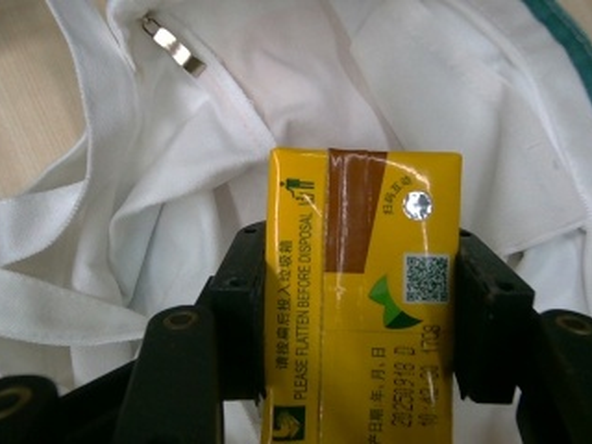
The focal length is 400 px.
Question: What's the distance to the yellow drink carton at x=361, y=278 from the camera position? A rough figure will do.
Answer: 0.07m.

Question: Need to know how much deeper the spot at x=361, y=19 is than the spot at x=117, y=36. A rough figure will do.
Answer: 0.04m.

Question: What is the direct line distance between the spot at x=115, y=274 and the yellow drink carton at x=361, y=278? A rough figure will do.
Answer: 0.15m.

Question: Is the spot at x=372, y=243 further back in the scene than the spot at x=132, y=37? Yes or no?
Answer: No.

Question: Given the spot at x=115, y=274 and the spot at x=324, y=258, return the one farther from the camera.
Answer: The spot at x=115, y=274.

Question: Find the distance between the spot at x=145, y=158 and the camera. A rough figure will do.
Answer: 0.19m.

